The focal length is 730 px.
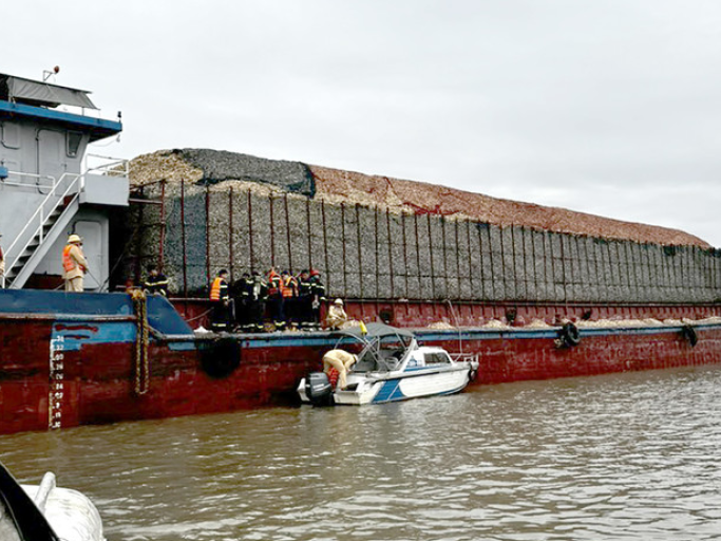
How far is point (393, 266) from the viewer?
23238 millimetres

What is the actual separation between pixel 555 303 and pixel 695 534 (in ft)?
75.1

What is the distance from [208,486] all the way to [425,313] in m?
15.5

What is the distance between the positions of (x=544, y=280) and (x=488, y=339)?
794 cm

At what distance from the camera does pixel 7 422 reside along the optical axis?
40.1ft

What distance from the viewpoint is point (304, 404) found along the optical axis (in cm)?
1673

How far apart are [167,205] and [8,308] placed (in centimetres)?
593

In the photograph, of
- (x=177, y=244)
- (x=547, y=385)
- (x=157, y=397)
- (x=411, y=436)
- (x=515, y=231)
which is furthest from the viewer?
(x=515, y=231)

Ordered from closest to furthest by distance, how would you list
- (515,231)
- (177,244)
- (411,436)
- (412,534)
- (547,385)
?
(412,534) < (411,436) < (177,244) < (547,385) < (515,231)

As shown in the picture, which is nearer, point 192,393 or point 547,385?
point 192,393

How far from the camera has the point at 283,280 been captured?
730 inches

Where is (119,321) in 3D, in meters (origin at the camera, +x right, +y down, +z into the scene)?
(-4.60, 0.98, 13.93)

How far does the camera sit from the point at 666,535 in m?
6.85

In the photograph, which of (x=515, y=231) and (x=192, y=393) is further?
(x=515, y=231)

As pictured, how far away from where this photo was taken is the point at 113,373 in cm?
1377

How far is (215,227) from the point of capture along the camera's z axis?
18553 mm

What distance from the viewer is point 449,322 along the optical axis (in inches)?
965

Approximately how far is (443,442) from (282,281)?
25.5 ft

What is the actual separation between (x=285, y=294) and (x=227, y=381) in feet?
11.3

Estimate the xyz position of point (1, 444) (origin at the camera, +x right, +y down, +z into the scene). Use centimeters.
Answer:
(-556, 269, 1127)

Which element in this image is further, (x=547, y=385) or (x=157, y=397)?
(x=547, y=385)

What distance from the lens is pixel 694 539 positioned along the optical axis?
6.73 metres

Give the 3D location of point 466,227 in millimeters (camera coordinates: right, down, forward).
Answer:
(3809, -1544, 26533)
